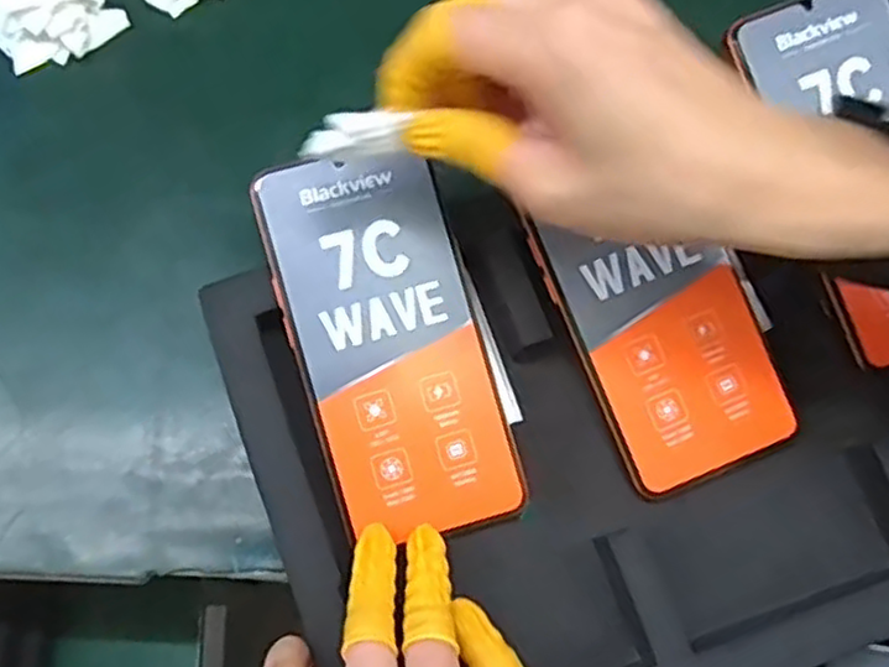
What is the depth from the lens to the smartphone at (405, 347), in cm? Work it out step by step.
Edges: (327, 160), (451, 533)
Physical span across the view ≈ 16.1 cm
Span in the image = sqrt((451 - 327)^2 + (533 - 160)^2) = 393 px
Focal length ≈ 820 px
Distance = focal length * physical span / span in the image = 820 * 16.1 / 393 = 33.6 cm
